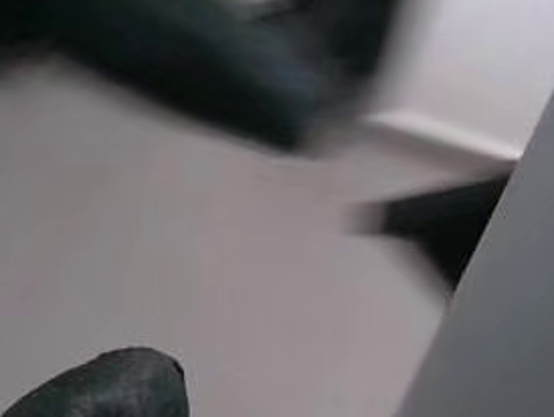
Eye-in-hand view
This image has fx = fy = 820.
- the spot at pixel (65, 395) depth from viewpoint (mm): 82
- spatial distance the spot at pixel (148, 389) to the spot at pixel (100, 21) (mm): 74
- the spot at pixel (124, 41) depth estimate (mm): 145
